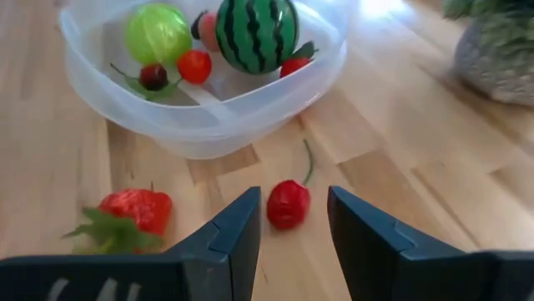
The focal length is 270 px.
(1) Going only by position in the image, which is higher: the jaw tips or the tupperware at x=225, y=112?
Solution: In the image, the tupperware at x=225, y=112 appears higher than the jaw tips.
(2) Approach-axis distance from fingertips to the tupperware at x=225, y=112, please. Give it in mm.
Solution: 36 mm along the approach axis.
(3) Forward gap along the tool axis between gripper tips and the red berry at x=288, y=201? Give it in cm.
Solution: 2.6 cm.
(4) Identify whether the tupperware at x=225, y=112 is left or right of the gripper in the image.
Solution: It's left for the tupperware at x=225, y=112.
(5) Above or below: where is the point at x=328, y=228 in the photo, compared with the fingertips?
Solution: The point at x=328, y=228 appears below the fingertips in the photo.
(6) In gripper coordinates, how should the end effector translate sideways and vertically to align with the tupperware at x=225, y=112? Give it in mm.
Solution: It's 34 mm left and 27 mm up in the gripper's frame.
